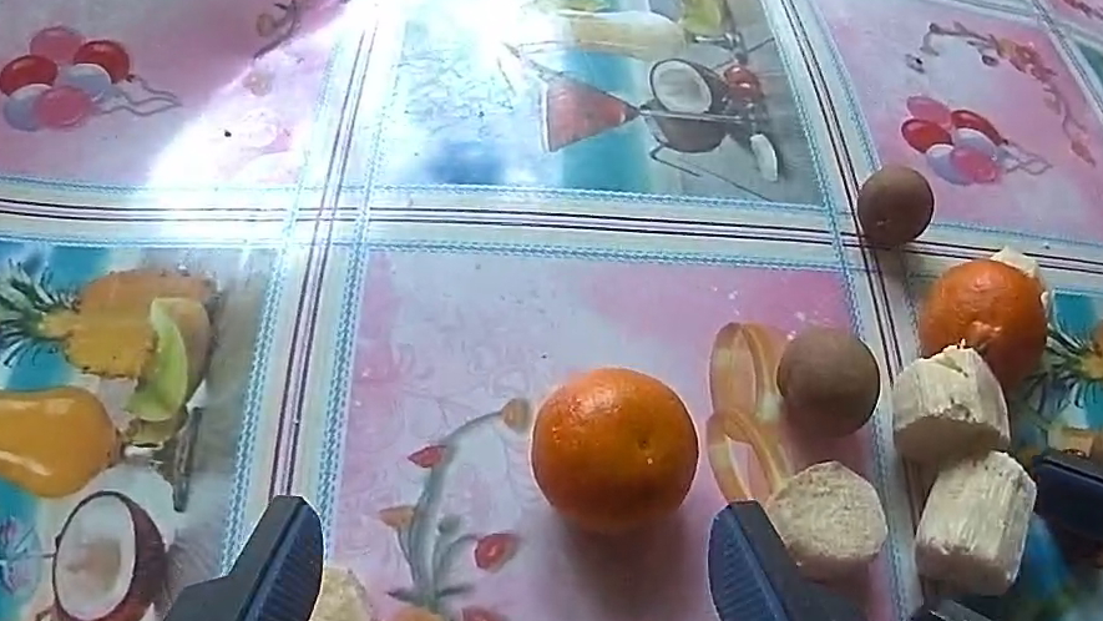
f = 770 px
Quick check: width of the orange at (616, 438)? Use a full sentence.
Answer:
The width of the orange at (616, 438) is 3.3 cm.
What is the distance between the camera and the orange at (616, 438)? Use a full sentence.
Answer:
In camera coordinates, the orange at (616, 438) has a depth of 14.2 cm.
